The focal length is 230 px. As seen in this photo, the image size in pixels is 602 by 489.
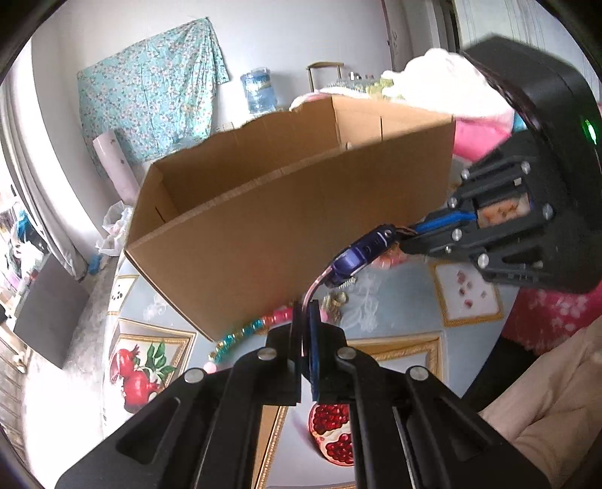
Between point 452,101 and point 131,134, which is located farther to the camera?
point 131,134

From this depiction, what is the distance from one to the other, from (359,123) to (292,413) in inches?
13.46

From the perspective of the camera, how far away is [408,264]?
0.194 metres

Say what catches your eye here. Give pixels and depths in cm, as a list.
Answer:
- tablecloth (395, 316): 16.2 cm
- open cardboard box (301, 211): 13.5 cm
- digital watch (359, 256): 10.9 cm

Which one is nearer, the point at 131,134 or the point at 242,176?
the point at 242,176

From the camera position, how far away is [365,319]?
0.166 m

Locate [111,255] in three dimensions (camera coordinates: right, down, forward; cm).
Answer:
(-123.3, 1.4, 113.3)

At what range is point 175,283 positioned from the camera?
12.4cm

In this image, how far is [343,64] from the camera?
67.83 inches

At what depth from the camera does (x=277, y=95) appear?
1726 mm

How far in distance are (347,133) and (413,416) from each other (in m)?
0.361

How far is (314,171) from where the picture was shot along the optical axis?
12.2cm

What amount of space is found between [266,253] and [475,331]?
0.167 meters

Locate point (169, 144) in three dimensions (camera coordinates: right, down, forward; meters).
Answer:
(-1.085, -0.904, 1.541)

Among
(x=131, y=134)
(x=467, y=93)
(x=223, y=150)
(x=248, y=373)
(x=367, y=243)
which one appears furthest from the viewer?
(x=131, y=134)

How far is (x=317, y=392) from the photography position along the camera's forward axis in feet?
0.226

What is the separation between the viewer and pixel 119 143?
4.258 feet

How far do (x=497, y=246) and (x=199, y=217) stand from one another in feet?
0.539
